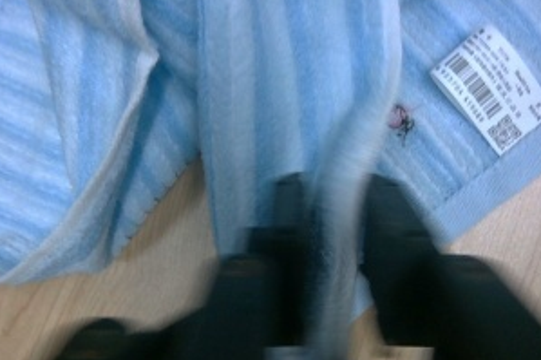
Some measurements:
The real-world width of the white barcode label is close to 2.8 cm.
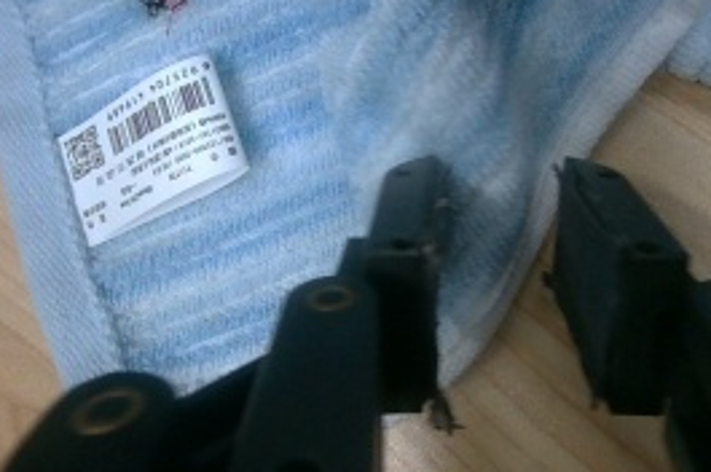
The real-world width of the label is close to 3.9 cm.
